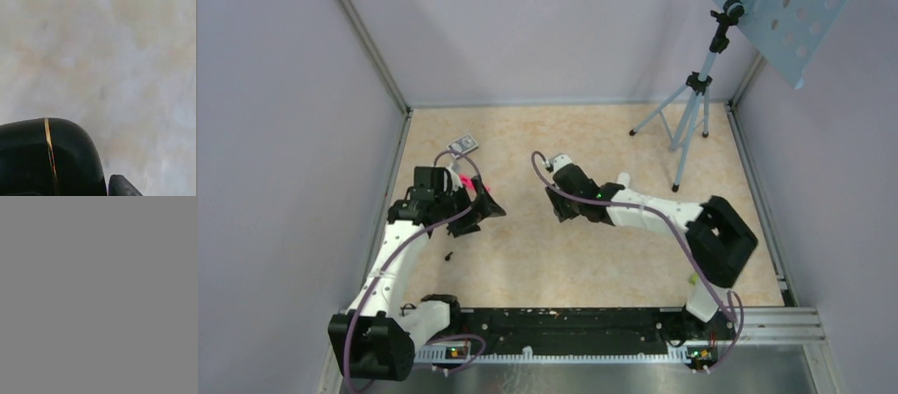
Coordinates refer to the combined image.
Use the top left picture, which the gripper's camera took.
**Question:** Estimate the distance from the camera to point (x=135, y=40). I need it in centimeters.
**Answer:** 20.6 cm.

**Question:** How far is point (x=2, y=33) from where the picture was taken, in centimeters?
**Answer:** 19.9 cm.

**Question:** what depth is point (x=30, y=179) at
I need it in centimeters.
**Answer:** 12.6 cm.

**Question:** Find the depth of point (x=102, y=143). I need it in centimeters.
**Answer:** 20.8 cm.

